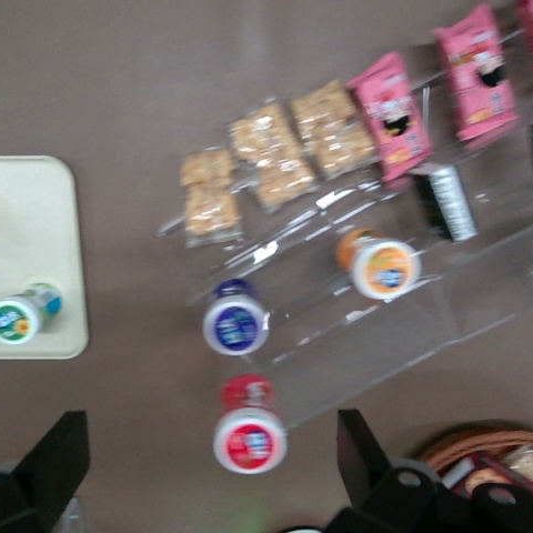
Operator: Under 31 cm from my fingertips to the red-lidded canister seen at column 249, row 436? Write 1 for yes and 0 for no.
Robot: 1
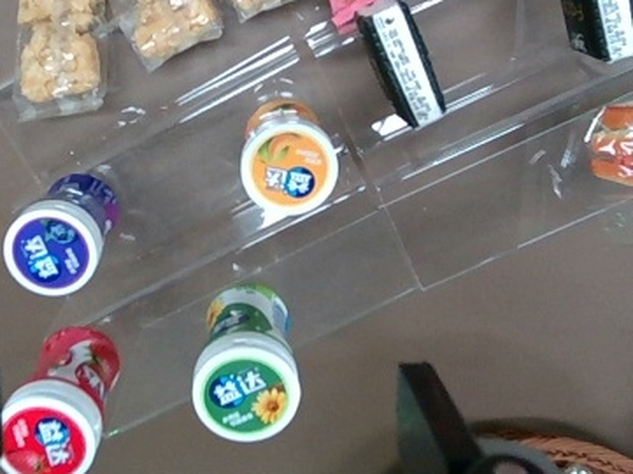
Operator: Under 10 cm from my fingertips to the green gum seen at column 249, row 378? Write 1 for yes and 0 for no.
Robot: 0
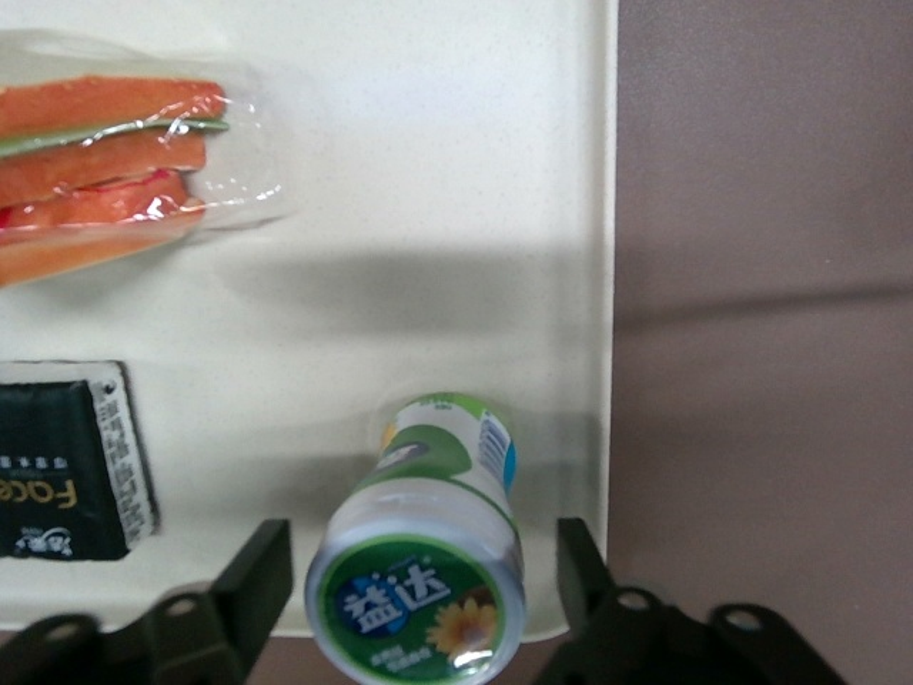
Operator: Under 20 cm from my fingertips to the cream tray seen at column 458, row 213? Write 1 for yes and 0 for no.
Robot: 1
